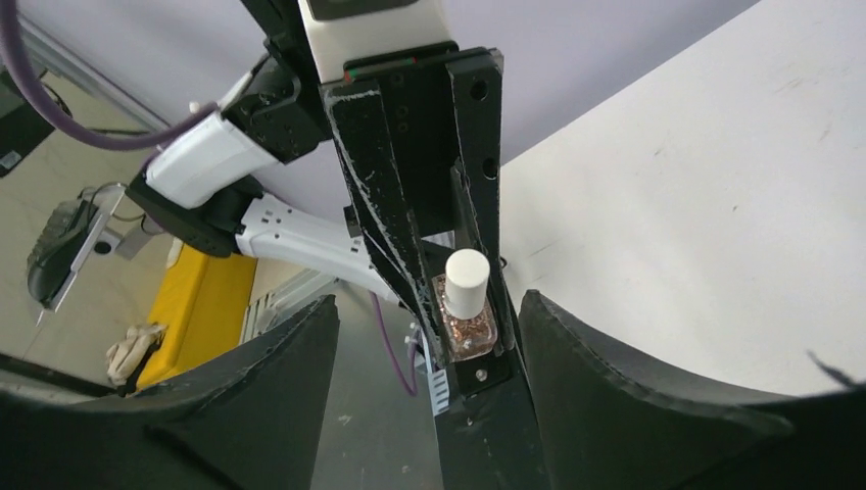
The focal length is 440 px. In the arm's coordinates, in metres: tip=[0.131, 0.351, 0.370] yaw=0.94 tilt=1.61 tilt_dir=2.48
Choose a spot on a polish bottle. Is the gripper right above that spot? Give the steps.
Polish bottle: at (468, 329)
Spot straight below the gripper: below the picture
Error right in the picture ≈ -0.007 m
Error up in the picture ≈ 0.010 m
Picture right, in the arm's axes = (cos(yaw), sin(yaw)) = (cos(0.94), sin(0.94)) = (0.590, 0.808)
Picture up, in the arm's axes = (-sin(yaw), cos(yaw)) = (-0.808, 0.590)
Move = error right × picture right + error up × picture up = -0.007 × (0.590, 0.808) + 0.010 × (-0.808, 0.590) = (-0.012, 0.000) m
Target = tip + move = (0.131, 0.351) + (-0.012, 0.000) = (0.119, 0.351) m
Distance to move = √((-0.012)² + 0.000²) = 0.012 m
Lined up (within 0.02 m)? 0.012 < 0.02, so yes
